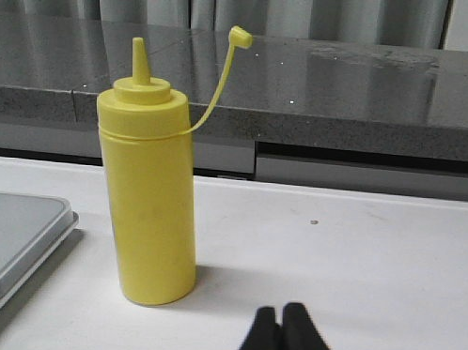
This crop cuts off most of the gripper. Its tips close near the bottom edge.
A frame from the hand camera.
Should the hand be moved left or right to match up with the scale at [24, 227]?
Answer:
Confirmed: left.
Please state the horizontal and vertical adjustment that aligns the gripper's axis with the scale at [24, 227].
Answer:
The gripper should go 222 millimeters to the left and 79 millimeters down.
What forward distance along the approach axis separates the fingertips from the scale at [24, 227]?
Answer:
Roughly 268 millimeters.
